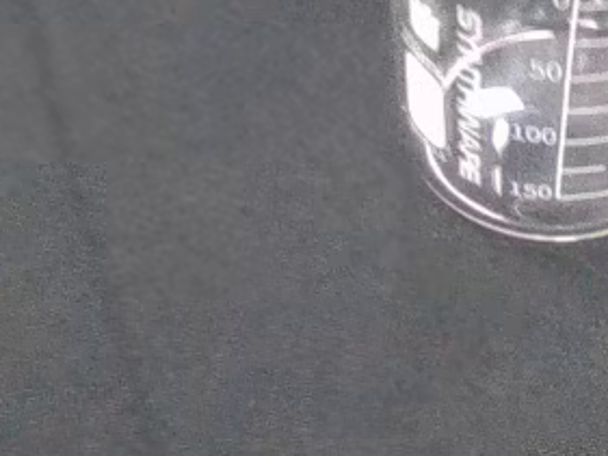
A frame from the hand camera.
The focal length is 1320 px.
The camera's distance to the spot at pixel (481, 217) comes out to 27.1 centimetres.
The distance between the lens and the spot at pixel (24, 212) is 29.2 centimetres.
In camera coordinates, the spot at pixel (332, 44) has a depth of 30.8 centimetres.
Seen from the camera, the spot at pixel (20, 264) lies at a depth of 28.4 centimetres.
In camera coordinates, the spot at pixel (598, 381) has a depth of 25.4 centimetres.
The camera is separated from the spot at pixel (442, 253) by 27.2 centimetres.
The distance separating the spot at pixel (20, 264) and the spot at pixel (442, 253) is roughly 8.9 centimetres.
Relative to the camera, the spot at pixel (232, 109) sits at a depth of 30.1 centimetres.
